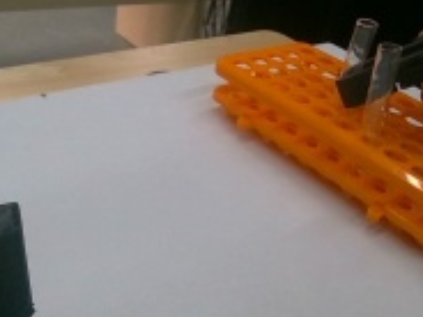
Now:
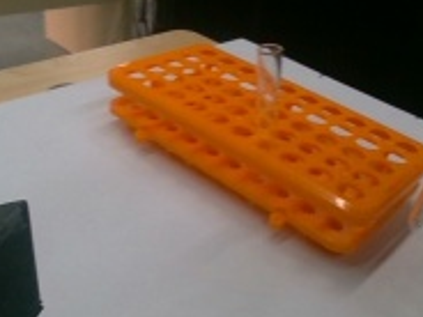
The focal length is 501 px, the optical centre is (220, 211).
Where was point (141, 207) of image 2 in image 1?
[242, 189]
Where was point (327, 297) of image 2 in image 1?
[421, 290]
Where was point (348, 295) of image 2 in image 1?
out of view
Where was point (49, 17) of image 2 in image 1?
[120, 13]
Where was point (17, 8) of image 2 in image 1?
[96, 1]
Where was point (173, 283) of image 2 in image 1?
[275, 260]
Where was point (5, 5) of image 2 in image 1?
out of view
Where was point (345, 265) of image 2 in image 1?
out of view
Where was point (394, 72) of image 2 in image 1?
out of view
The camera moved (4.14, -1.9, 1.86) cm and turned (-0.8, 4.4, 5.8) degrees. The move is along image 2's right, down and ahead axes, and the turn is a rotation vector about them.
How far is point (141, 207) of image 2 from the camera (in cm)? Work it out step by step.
In image 1: (242, 189)
Lens distortion: small
Without the rotation = (242, 189) rotated by (0.8, -4.4, -5.8) degrees = (201, 182)
Shift in x = 201 - 141 = 60 px
Pixels from centre = 201 - 220 = -19 px
Depth = (focal length * move right - pixels from centre * move ahead) / shift = (501 * 4.14 - (-19) * 1.86) / 60 = (2074.14 - (-35.34)) / 60 = 2109.48 / 60 = 35.2 cm
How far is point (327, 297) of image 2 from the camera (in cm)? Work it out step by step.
In image 1: (421, 290)
Lens distortion: small
Without the rotation = (421, 290) rotated by (0.8, -4.4, -5.8) degrees = (384, 263)
Shift in x = 384 - 327 = 57 px
Pixels from centre = 384 - 220 = 164 px
Depth = (focal length * move right - pixels from centre * move ahead) / shift = (501 * 4.14 - 164 * 1.86) / 57 = (2074.14 - 305.04) / 57 = 1769.1 / 57 = 31.0 cm
